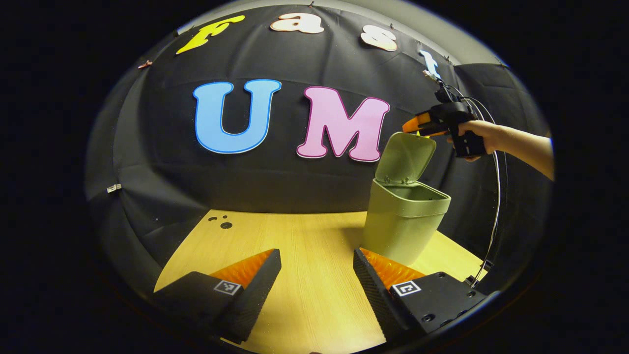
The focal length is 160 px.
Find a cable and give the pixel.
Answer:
(498,205)

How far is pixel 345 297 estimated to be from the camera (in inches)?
11.57

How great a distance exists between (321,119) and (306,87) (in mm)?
146

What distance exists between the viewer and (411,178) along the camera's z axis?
483 mm

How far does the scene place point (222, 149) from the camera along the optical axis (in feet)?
1.541

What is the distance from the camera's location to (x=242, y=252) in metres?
0.433

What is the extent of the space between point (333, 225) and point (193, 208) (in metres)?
0.684

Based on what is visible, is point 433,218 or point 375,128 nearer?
point 433,218

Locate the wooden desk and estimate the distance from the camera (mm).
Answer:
(295,245), 513 mm

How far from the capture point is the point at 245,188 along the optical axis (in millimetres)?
601

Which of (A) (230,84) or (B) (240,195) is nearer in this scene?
(A) (230,84)

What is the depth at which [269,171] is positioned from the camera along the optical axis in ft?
1.896

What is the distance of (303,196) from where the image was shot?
0.668 meters

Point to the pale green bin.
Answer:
[400, 224]

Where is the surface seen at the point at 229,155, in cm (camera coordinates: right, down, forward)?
(-31.0, -10.8, 50.3)

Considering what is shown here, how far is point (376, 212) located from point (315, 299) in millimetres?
326

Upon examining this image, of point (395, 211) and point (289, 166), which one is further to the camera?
point (289, 166)

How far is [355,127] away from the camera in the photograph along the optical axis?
556 millimetres

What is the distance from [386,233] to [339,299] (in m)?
0.232

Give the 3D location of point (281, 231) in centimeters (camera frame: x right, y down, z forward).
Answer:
(-13.4, 22.6, 58.8)
